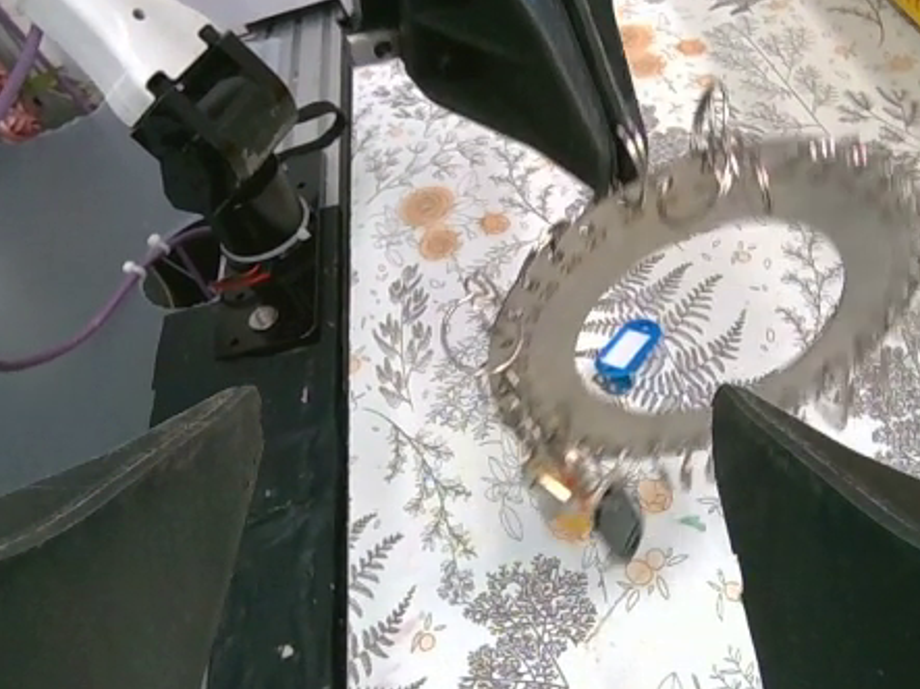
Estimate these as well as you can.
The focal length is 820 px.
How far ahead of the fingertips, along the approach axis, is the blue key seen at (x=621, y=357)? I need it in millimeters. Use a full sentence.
In the gripper's forward direction, the gap from the tips to the blue key seen at (x=621, y=357) measures 177 mm.
